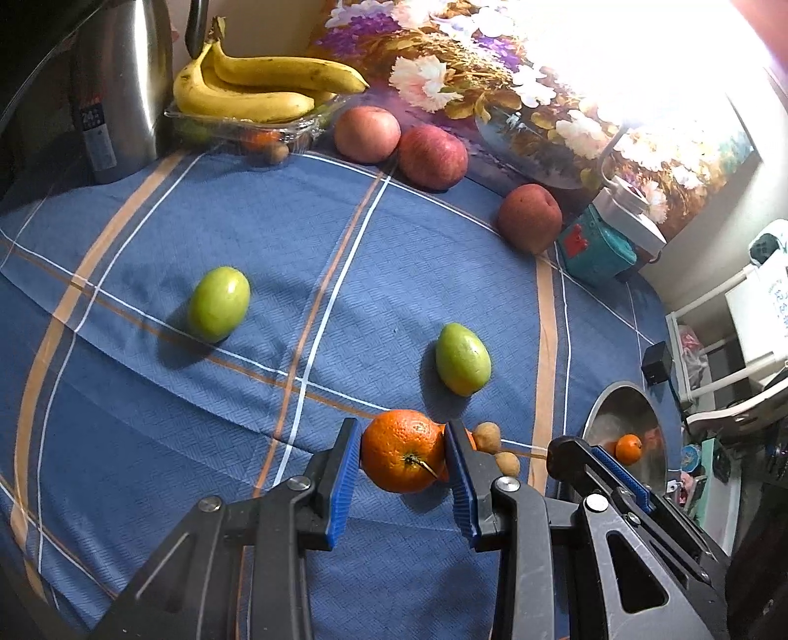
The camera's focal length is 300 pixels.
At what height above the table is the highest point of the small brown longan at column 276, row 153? Approx. 21mm.
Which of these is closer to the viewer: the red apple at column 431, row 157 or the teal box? The red apple.
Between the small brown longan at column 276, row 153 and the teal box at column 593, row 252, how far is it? Approx. 376mm.
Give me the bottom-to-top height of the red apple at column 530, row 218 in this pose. Approx. 62mm.
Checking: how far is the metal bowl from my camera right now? Approx. 289mm.
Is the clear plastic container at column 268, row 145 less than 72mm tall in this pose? Yes.
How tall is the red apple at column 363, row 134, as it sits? Approx. 53mm.
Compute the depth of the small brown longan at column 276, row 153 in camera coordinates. Approx. 234mm.
